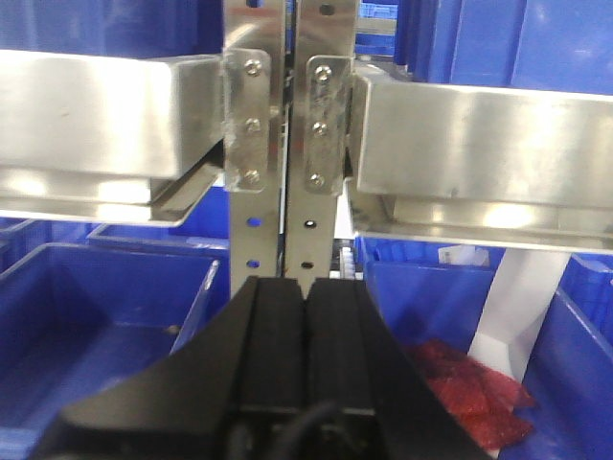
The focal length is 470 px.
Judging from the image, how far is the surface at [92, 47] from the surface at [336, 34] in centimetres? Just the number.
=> 21.0
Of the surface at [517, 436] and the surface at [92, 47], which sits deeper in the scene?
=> surface at [517, 436]
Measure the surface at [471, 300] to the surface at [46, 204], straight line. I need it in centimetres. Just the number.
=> 81.7
